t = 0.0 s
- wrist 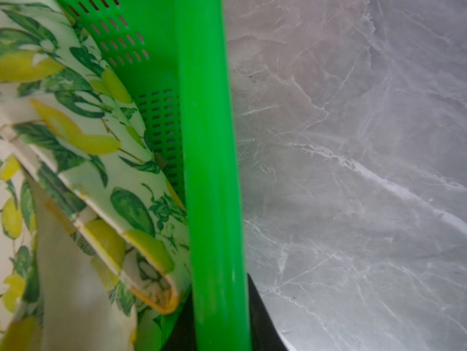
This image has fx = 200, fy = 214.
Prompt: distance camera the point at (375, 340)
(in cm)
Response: About 13.2 cm

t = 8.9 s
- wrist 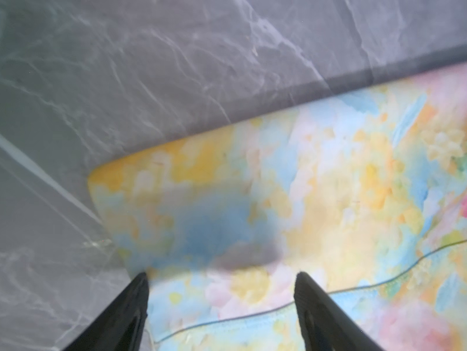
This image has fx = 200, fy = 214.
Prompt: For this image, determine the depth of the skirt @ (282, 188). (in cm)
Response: About 10.4 cm

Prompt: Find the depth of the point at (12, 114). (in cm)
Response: About 8.6 cm

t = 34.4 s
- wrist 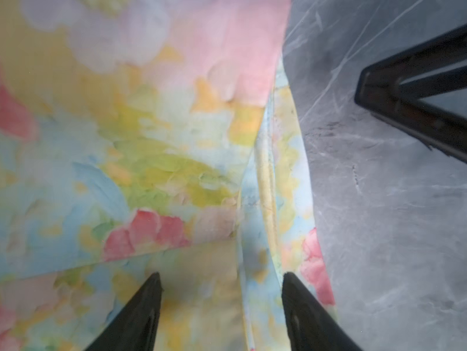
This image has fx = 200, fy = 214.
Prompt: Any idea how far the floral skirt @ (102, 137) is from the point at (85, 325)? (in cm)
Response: About 8.7 cm

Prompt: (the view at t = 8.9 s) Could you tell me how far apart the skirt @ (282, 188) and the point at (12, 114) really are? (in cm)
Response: About 13.5 cm

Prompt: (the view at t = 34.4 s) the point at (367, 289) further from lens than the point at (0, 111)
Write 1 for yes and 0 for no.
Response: 1

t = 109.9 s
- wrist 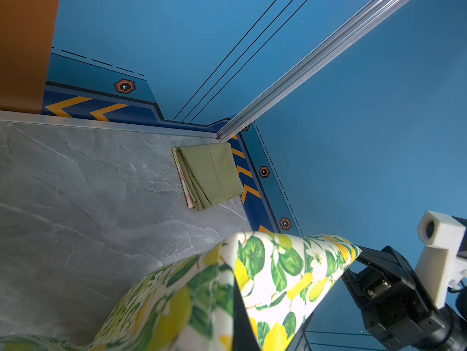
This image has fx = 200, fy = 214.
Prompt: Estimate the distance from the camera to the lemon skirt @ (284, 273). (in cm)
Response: About 12.3 cm

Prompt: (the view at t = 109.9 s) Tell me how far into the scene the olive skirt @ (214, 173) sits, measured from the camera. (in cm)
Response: About 65.2 cm

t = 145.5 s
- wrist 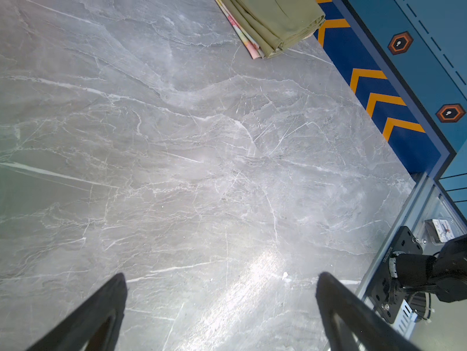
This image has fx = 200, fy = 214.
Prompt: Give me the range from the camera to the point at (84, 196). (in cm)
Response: About 24.9 cm

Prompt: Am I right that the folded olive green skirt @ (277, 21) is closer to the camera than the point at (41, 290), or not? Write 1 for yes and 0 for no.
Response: 0

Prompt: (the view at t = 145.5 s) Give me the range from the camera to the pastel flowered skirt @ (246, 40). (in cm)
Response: About 43.2 cm

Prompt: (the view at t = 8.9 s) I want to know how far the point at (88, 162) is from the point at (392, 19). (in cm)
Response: About 18.5 cm

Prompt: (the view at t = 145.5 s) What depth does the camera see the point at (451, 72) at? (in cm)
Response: About 46.2 cm

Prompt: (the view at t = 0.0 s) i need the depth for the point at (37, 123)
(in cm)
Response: About 7.2 cm

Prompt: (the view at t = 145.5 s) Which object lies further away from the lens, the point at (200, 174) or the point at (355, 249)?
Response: The point at (355, 249)

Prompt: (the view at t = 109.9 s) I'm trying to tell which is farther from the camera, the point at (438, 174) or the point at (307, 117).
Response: The point at (307, 117)

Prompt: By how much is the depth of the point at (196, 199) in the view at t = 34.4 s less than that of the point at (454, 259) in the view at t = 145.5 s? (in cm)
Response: 21.9 cm

